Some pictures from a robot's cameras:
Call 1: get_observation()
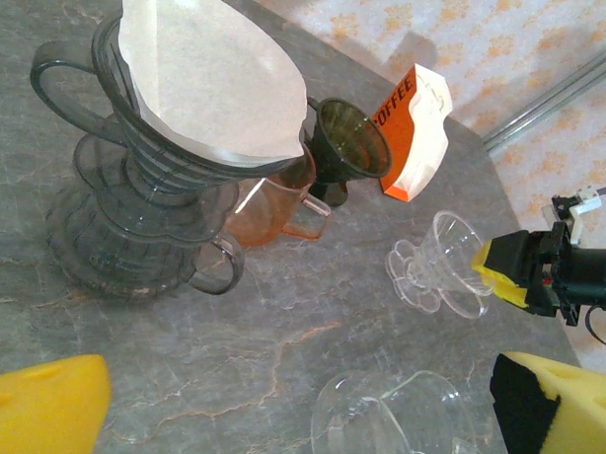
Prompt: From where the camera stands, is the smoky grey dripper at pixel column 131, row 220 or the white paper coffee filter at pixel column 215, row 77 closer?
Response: the white paper coffee filter

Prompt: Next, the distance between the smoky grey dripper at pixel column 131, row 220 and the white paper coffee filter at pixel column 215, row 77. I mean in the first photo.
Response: roughly 9.3 centimeters

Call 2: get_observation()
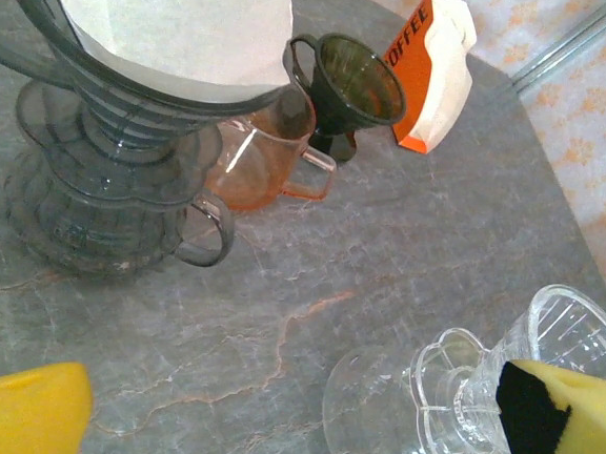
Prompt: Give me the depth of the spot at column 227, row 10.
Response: roughly 14.8 centimeters

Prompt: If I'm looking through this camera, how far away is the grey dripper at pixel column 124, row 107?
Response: roughly 14.4 centimeters

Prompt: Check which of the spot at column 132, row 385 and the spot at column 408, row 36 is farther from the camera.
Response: the spot at column 408, row 36

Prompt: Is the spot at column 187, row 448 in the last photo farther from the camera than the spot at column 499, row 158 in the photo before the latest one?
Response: nope

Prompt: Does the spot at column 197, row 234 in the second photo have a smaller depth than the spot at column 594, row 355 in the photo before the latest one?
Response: yep

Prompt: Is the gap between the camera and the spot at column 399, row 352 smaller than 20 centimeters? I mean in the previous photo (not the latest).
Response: nope

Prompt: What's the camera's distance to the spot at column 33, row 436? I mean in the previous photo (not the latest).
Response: roughly 6.9 centimeters

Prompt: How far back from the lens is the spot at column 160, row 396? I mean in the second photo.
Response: roughly 25.0 centimeters

